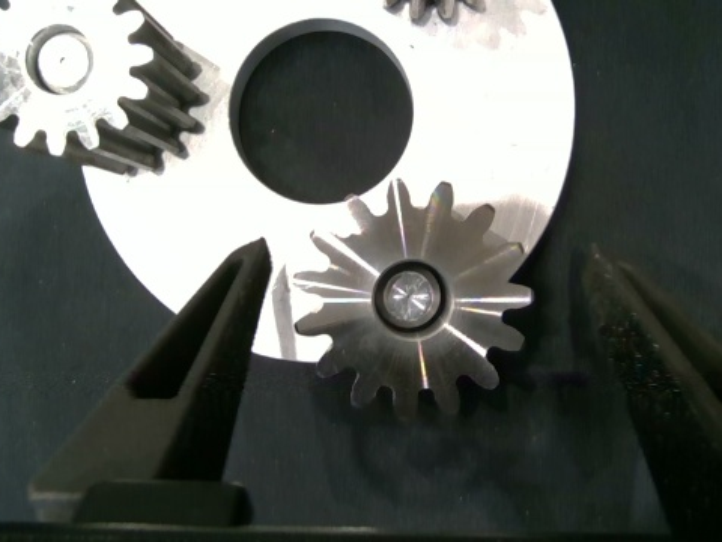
Where along the depth axis is the spot at pixel (101, 276), counting from the camera, in centimeters? Answer in JSON. -> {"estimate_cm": 14.7}
Could you estimate how far the spot at pixel (294, 479) is from the camera, in centimeters? Answer in JSON. -> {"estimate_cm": 14.5}
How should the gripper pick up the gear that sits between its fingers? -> Close the fingers gently on opposite sides of its toothed rim, keeping clear of the plate, and lift it straight up.
In this photo, does the round metal plate near (509, 104) lie less than 20 cm from the point the shot was taken from? Answer in JSON. -> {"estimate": true}
Give me the difference in range between the spot at pixel (649, 44) and the spot at pixel (151, 408), the first being farther. Answer in centimeters. Answer in JSON. -> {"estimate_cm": 5.7}
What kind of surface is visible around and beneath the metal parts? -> It is a dark, nearly black, plain flat surface.
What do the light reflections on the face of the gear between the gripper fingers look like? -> They are bright streaks that spread outward from the gear's center, some with faint rainbow colors.
